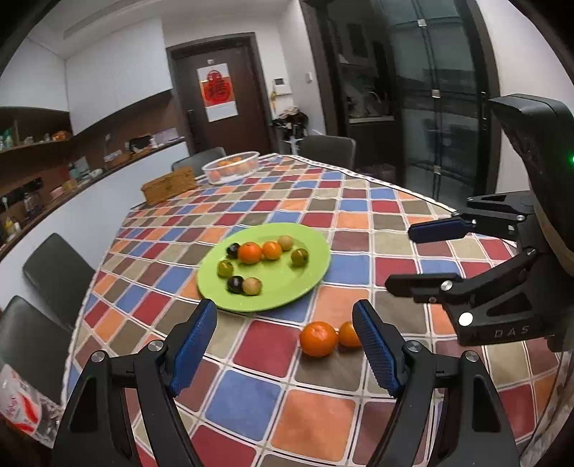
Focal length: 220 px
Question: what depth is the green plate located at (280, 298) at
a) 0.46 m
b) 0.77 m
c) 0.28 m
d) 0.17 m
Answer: c) 0.28 m

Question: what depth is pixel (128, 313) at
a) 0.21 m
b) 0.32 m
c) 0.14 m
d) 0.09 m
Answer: b) 0.32 m

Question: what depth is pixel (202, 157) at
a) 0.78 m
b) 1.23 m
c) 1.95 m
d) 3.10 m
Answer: b) 1.23 m

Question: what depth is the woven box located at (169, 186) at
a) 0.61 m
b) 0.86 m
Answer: b) 0.86 m

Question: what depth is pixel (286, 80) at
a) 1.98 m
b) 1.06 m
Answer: a) 1.98 m

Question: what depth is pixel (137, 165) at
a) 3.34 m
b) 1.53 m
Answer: b) 1.53 m

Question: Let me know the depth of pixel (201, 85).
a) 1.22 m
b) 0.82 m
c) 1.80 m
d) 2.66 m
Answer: c) 1.80 m

